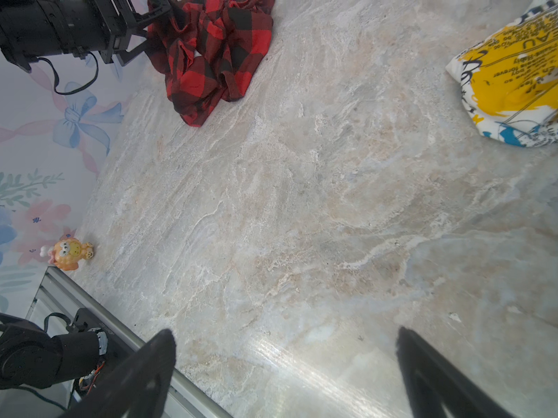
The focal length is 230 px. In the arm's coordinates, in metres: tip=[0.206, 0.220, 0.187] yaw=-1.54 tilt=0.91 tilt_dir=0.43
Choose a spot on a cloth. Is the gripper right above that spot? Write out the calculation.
Cloth: pixel (208, 48)
Going straight down, the gripper lands at: (362, 316)
Error right in the image ≈ -0.195 m
Error up in the image ≈ 0.382 m
Image right, in the arm's axes = (cos(yaw), sin(yaw)) = (cos(-1.54), sin(-1.54)) = (0.031, -1.000)
Image up, in the arm's axes = (-sin(yaw), cos(yaw)) = (1.000, 0.031)
Move = error right × image right + error up × image up = -0.195 × (0.031, -1.000) + 0.382 × (1.000, 0.031) = (0.376, 0.207) m
Target = tip + move = (0.206, 0.220) + (0.376, 0.207) = (0.582, 0.427) m
Length of the move = √(0.376² + 0.207²) = 0.429 m
Lined up (within 0.02 m)? 0.429 ≥ 0.02, so no
